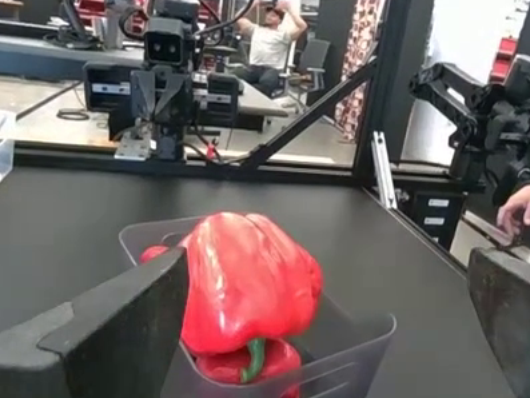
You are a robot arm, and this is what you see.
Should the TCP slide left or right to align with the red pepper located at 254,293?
Left, I think.
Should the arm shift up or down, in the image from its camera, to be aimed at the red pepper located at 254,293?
Move down in the image.
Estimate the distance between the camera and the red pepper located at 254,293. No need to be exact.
That's 229 mm.
